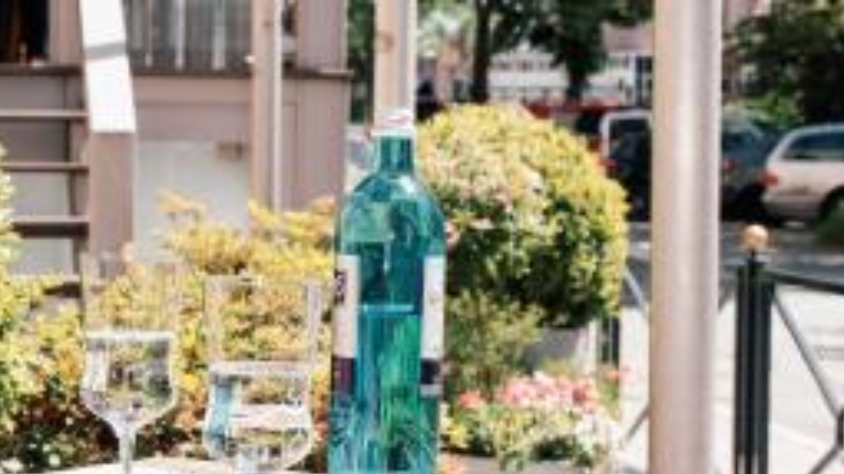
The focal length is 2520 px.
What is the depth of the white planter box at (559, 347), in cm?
1011.7
